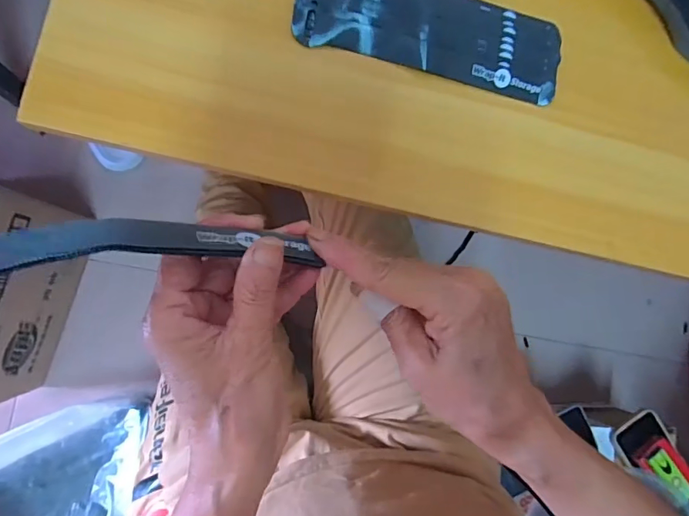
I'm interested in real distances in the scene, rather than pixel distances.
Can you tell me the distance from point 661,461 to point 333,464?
0.54m

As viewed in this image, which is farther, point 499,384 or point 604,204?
point 604,204

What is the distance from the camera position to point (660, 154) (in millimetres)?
368

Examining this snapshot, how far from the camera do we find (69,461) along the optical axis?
66.4 cm

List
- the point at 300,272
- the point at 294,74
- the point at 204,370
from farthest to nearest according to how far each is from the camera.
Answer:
the point at 294,74 > the point at 300,272 > the point at 204,370

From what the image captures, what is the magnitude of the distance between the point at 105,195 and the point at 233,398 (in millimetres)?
696

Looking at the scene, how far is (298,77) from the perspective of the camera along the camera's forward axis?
32.6cm

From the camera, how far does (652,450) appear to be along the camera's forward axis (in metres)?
0.66

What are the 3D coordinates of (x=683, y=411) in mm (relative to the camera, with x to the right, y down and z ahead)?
(656, 298, 888)

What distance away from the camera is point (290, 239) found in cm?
23.2

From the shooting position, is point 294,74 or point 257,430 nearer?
point 257,430

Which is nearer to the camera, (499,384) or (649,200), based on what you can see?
(499,384)

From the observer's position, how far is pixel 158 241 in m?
0.21

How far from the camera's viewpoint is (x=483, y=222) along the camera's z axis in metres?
0.34

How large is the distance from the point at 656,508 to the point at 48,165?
0.91m

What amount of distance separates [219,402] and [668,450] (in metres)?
0.72

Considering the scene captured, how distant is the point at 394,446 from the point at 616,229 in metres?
0.25

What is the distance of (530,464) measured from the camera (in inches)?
8.68

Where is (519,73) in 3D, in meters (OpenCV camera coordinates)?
(0.131, -0.138, 0.343)

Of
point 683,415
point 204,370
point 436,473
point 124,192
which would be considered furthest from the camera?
point 683,415

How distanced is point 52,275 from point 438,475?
1.976 ft

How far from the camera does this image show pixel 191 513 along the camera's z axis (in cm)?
21.0

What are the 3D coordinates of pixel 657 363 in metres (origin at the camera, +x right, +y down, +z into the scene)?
(0.605, 0.204, 0.888)
